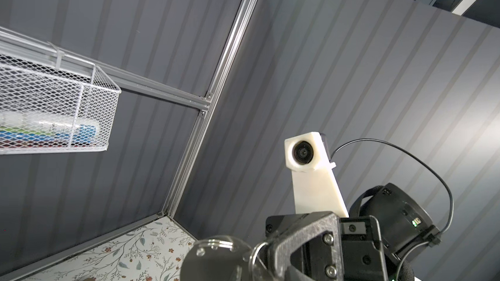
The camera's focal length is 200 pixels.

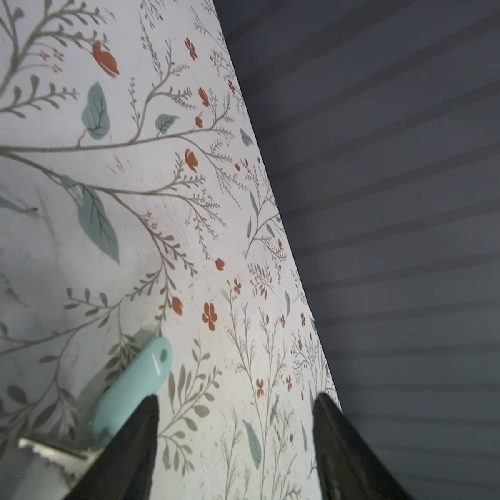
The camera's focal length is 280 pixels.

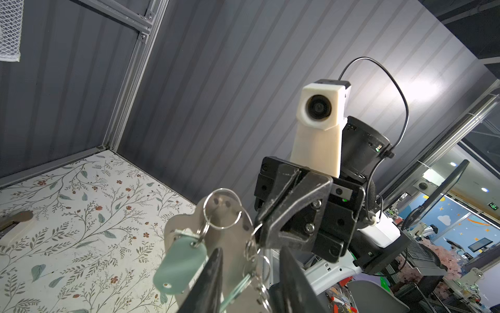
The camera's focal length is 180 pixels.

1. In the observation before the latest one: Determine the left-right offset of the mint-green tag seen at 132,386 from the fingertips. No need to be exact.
4 cm to the left
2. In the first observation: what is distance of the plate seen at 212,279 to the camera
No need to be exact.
~12 cm
